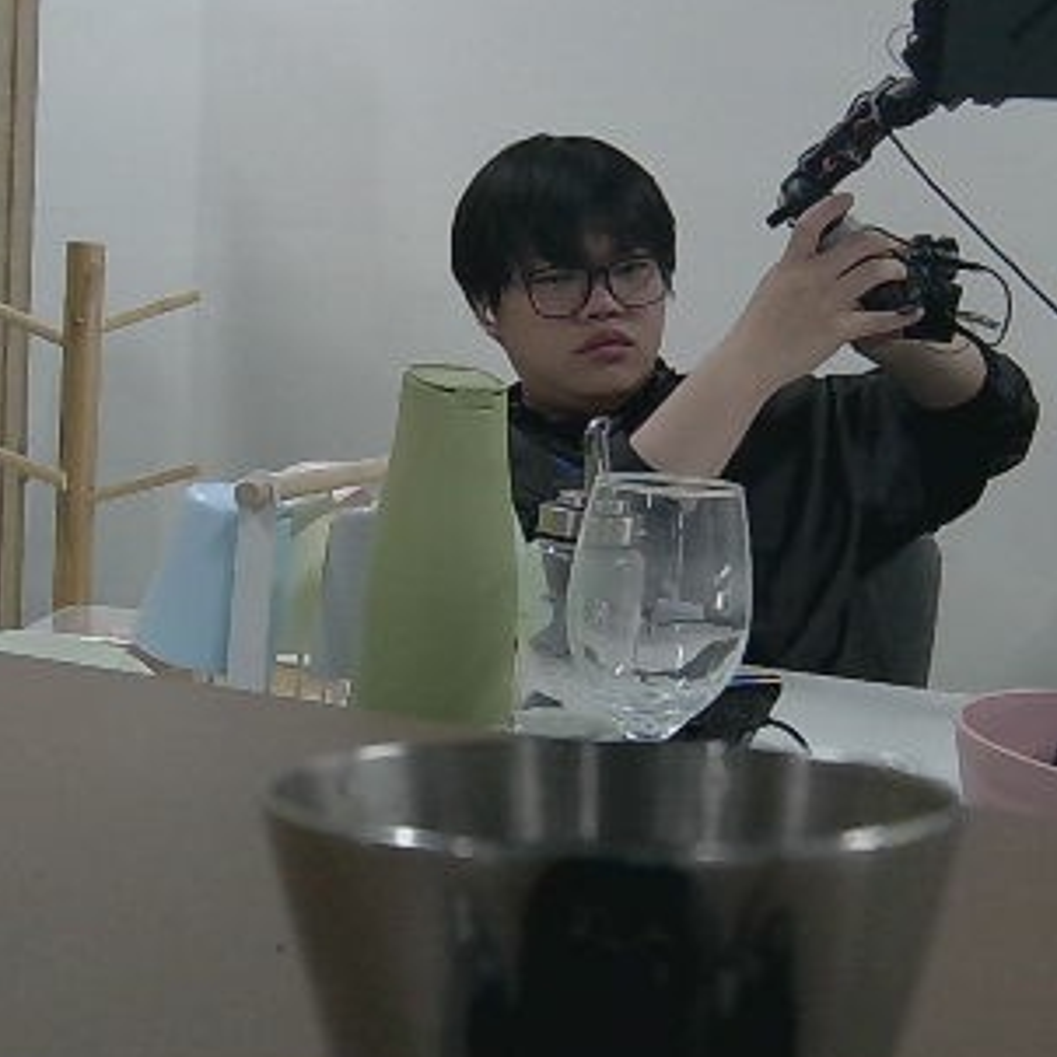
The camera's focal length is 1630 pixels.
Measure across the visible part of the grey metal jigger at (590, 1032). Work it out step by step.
Actual size: about 5.8 cm
Edges: (330, 1032), (894, 1032)
Size in pixels = 894 - 330 = 564 px
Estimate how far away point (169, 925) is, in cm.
40.9
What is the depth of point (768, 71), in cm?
239.7
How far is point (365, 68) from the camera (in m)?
2.588
